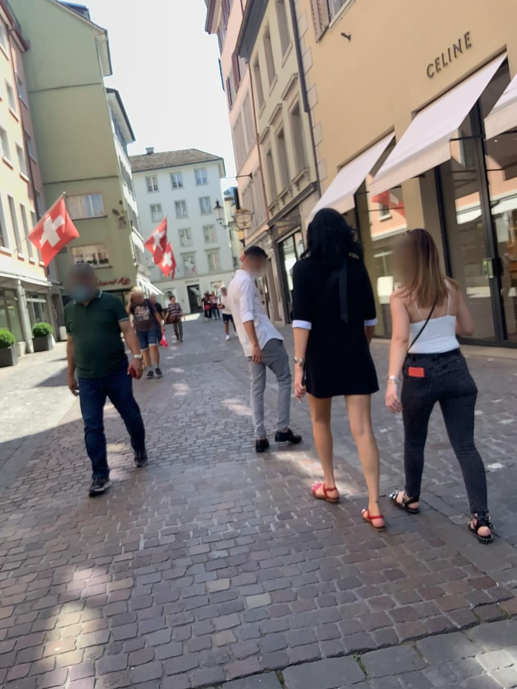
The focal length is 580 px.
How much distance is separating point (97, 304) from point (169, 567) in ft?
7.38

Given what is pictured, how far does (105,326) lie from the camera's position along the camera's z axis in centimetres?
437

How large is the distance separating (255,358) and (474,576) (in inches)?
106

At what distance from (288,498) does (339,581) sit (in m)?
1.11

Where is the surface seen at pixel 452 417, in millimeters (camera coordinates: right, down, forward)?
(962, 373, 2883)

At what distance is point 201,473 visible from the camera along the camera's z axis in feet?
14.0

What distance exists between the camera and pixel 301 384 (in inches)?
122

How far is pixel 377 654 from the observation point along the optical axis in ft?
6.65

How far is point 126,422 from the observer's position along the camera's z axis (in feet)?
15.2

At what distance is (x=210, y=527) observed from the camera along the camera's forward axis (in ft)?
10.8

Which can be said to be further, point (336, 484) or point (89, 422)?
point (89, 422)

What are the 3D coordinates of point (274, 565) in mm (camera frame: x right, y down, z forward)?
(72, 1057, 2742)

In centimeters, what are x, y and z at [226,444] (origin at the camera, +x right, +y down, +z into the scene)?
(-29, 88, 498)

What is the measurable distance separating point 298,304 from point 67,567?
1828mm

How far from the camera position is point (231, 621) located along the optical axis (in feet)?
7.55

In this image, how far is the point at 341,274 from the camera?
10.0 ft

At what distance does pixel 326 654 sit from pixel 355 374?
1.45 metres

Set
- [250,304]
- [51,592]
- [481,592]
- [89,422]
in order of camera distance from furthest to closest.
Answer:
[250,304] > [89,422] > [51,592] > [481,592]

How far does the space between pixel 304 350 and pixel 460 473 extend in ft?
4.40

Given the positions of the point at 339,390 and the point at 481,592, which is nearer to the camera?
the point at 481,592

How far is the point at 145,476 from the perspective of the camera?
173 inches

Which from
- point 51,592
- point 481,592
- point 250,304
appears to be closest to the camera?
point 481,592

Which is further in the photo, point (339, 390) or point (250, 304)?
point (250, 304)
